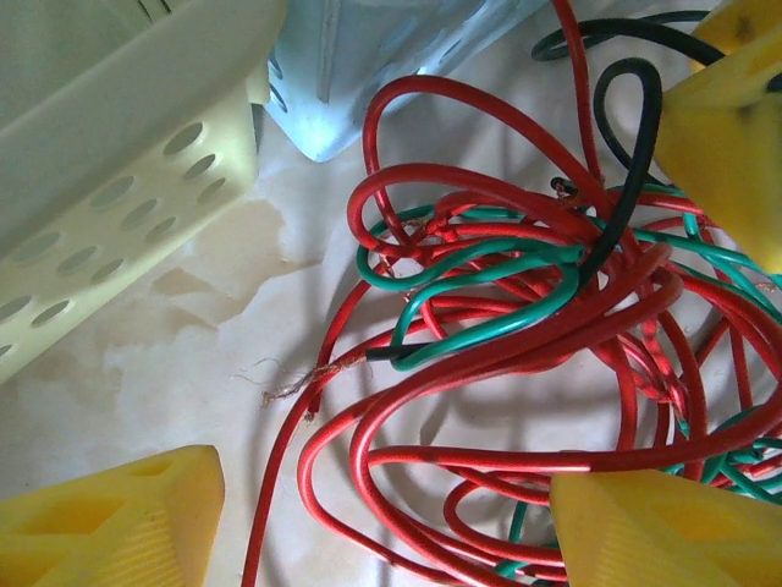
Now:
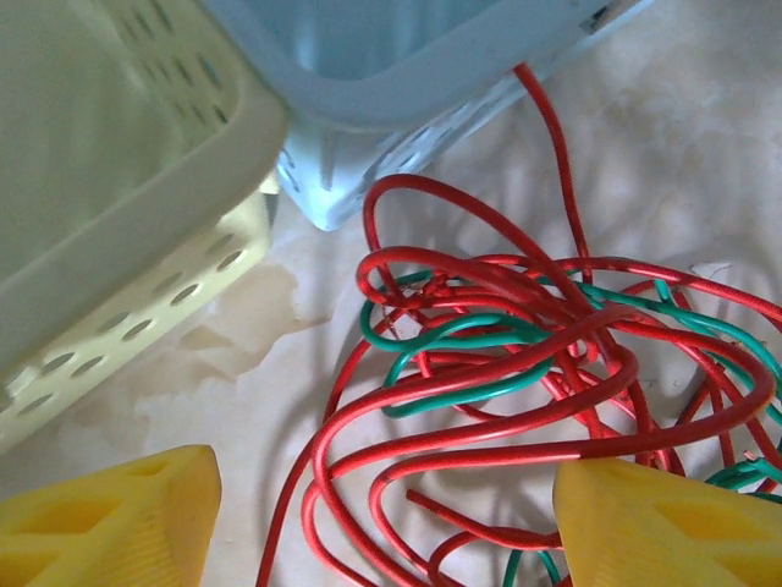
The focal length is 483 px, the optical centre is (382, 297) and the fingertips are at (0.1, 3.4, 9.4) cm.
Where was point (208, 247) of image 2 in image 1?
[186, 171]
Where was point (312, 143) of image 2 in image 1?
[307, 36]
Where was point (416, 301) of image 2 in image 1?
[418, 239]
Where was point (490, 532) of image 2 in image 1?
[499, 486]
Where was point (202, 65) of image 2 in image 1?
out of view
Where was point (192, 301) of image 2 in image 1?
[168, 239]
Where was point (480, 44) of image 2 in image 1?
out of view
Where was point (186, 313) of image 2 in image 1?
[161, 255]
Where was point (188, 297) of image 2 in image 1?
[165, 233]
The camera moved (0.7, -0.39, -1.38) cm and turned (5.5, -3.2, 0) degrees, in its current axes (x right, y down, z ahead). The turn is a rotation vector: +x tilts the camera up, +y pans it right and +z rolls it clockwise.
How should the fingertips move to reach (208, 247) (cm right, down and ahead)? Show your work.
Match in image 1: (186, 171)
Lens distortion: small
Without the rotation = (186, 171) rotated by (-5.5, 3.2, 0) degrees = (220, 222)
Parallax in y = 222 - 247 = -25 px
Pixels from centre = 222 - 297 = -75 px
Depth = (focal length · move down - pixels from centre · move ahead) / parallax = (483 · (-0.39) - (-75) · (-1.38)) / (-25) = (-188.37 - 103.5) / (-25) = -291.87 / (-25) = 11.7 cm
Right of the camera = (x - centre x) · depth / focal length = (208 - 382) · 11.7 / 483 = -4.2 cm
Down from the camera = (y - centre y) · depth / focal length = (247 - 297) · 11.7 / 483 = -1.2 cm
From the fingertips = (right, down, depth) - fingertips = (-4.2, -1.2, 11.7) - (0.1, 3.4, 9.4) = (-4.3, -4.6, 2.3) cm
Between the fingers? no
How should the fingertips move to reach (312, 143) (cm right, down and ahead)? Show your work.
Match in image 1: (307, 36)
Lens distortion: small
Without the rotation = (307, 36) rotated by (-5.5, 3.2, 0) degrees = (337, 95)
Parallax in y = 95 - 143 = -48 px
Pixels from centre = 95 - 297 = -202 px
Depth = (focal length · move down - pixels from centre · move ahead) / parallax = (483 · (-0.39) - (-202) · (-1.38)) / (-48) = (-188.37 - 278.76) / (-48) = -467.13 / (-48) = 9.7 cm
Right of the camera = (x - centre x) · depth / focal length = (312 - 382) · 9.7 / 483 = -1.4 cm
Down from the camera = (y - centre y) · depth / focal length = (143 - 297) · 9.7 / 483 = -3.1 cm
From the fingertips = (right, down, depth) - fingertips = (-1.4, -3.1, 9.7) - (0.1, 3.4, 9.4) = (-1.5, -6.5, 0.3) cm
Between the fingers? no
